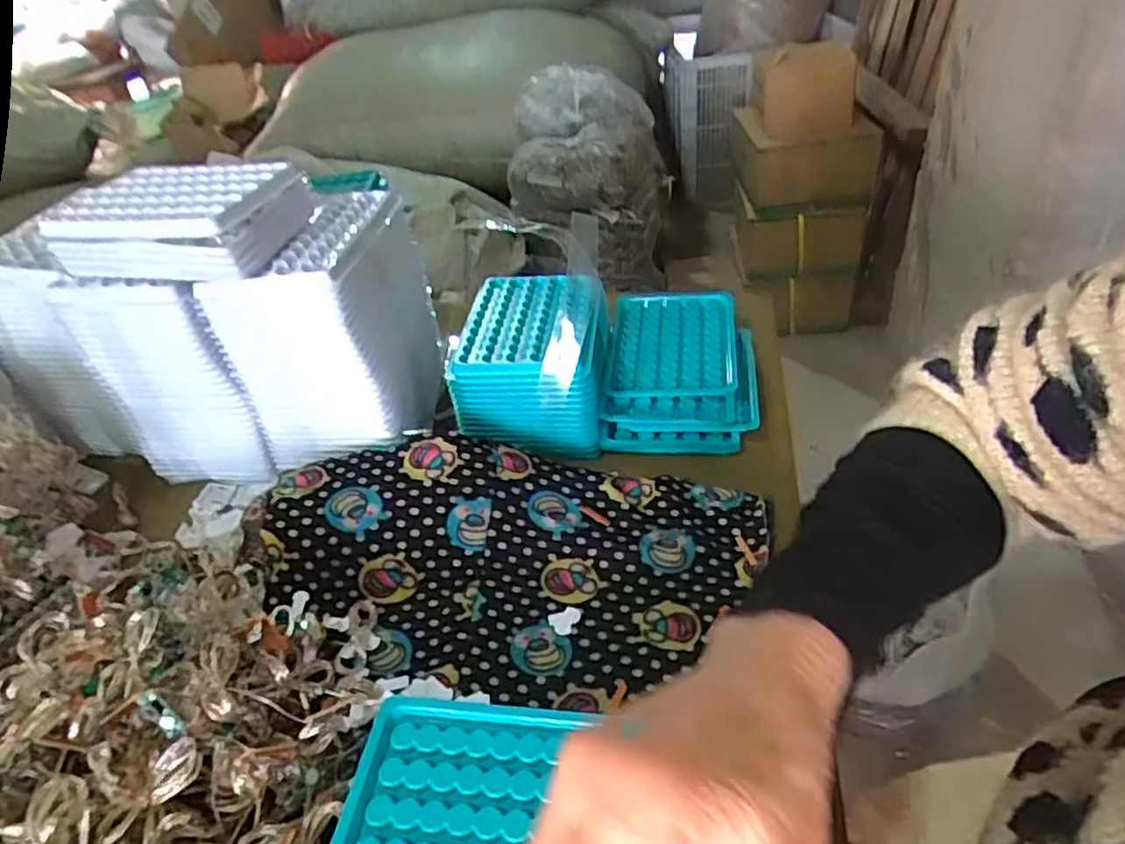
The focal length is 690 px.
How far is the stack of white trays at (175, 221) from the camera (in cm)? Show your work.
Endpoints: (36, 221), (314, 209)
Actual size: about 16.7 cm
Size in the image = sqrt((314 - 36)^2 + (221 - 209)^2) = 278 px
Distance = focal length * actual size / size in the image = 690 * 16.7 / 278 = 41.4 cm
